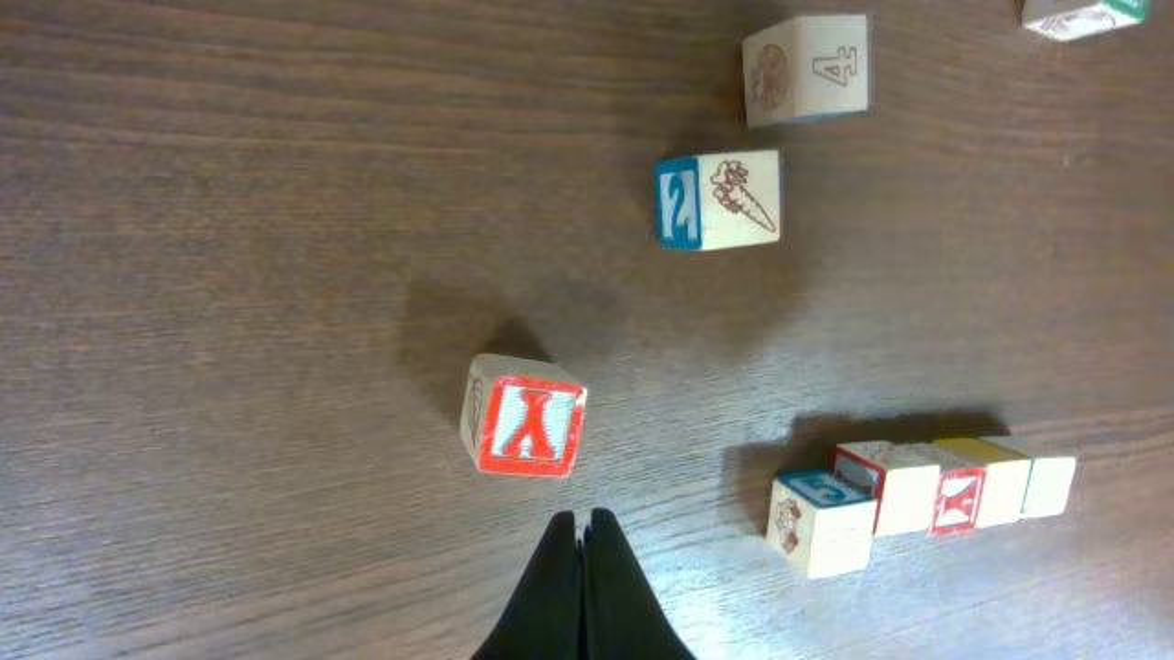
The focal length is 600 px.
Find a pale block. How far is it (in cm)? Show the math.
Pixel: (820, 510)
Edge pixels: (813, 577), (827, 471)
Apparent span = sqrt((827 - 813)**2 + (577 - 471)**2) = 107 px
Physical span ~ 4.4 cm
Distance from the camera = focal length * physical span / apparent span = 600 * 4.4 / 107 = 24.7 cm
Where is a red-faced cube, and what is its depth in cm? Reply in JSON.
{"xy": [523, 395], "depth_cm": 17.7}
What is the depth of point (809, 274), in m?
0.245
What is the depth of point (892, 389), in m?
0.274
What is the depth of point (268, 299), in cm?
17.6
